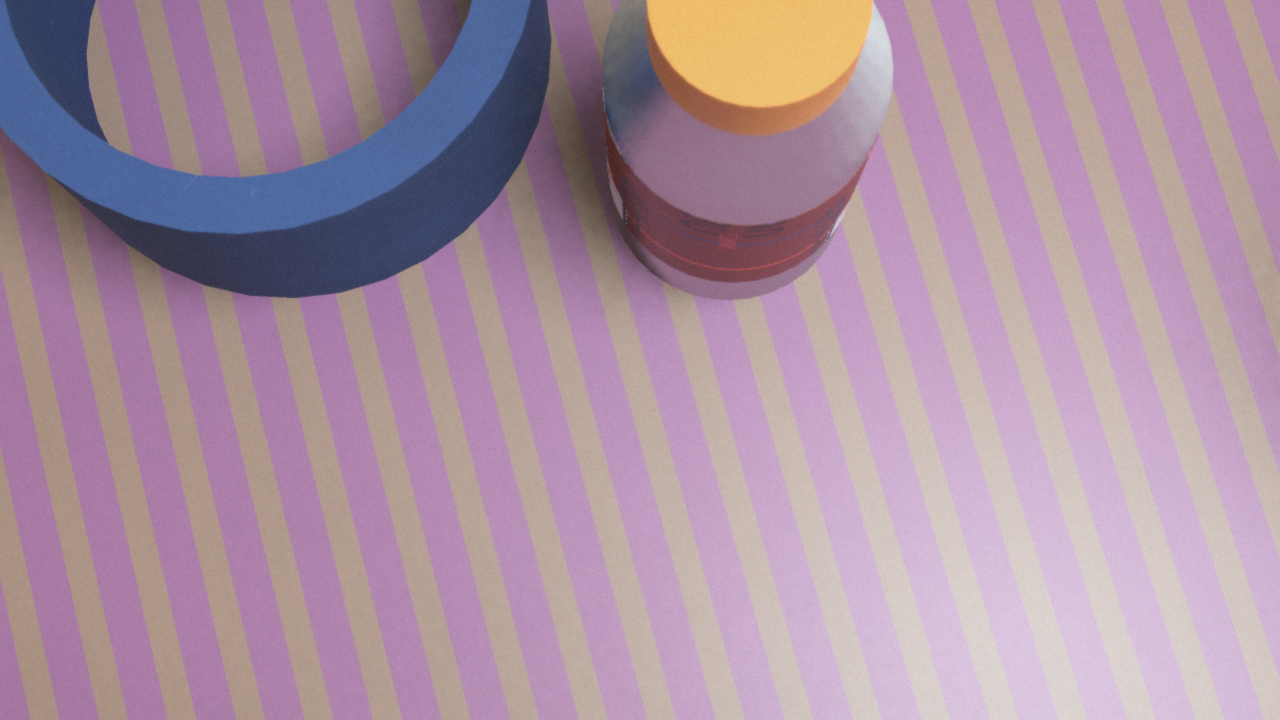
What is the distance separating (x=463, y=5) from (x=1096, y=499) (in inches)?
5.70

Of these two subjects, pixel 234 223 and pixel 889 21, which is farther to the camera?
pixel 889 21

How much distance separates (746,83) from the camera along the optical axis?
0.250 meters

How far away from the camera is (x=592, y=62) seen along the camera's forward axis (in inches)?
13.67

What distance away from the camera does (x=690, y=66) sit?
25.0 cm

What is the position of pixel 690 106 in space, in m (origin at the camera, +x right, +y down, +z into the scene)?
(0.007, -0.035, 0.259)

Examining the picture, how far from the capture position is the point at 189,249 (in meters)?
0.307

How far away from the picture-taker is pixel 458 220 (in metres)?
0.333

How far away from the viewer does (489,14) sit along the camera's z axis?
0.979ft

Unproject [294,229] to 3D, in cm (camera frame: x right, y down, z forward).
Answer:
(-5.3, -2.0, 29.4)

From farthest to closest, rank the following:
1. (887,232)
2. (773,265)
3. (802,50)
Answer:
(887,232) > (773,265) > (802,50)

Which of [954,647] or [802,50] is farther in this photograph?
[954,647]

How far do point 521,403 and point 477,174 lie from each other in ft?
0.140

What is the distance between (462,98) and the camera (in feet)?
0.971

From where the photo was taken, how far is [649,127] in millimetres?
271

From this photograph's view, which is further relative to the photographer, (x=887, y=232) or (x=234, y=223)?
(x=887, y=232)

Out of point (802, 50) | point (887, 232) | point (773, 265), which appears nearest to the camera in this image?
point (802, 50)

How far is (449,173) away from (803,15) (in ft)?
0.255

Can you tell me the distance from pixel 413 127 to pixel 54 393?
3.56 inches

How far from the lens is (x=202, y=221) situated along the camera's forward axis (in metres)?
0.292

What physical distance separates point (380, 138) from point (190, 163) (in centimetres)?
6.4

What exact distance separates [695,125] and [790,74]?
0.019 metres

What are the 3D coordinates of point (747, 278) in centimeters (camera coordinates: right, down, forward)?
(1.8, -1.4, 32.2)
